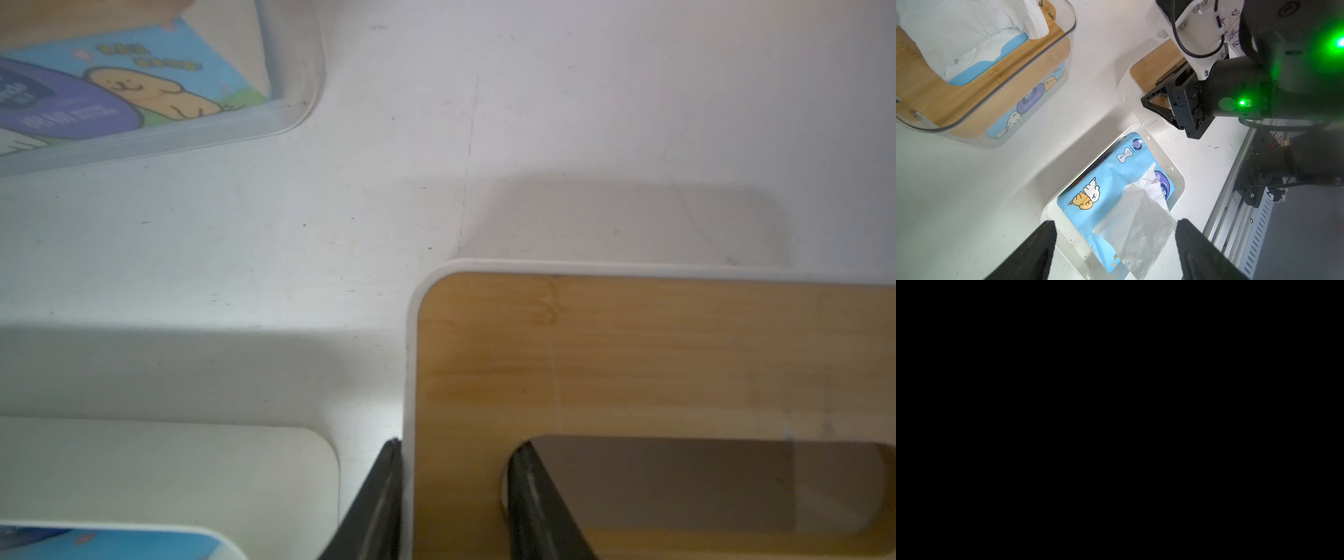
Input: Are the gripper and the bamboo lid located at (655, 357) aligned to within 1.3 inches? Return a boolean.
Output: false
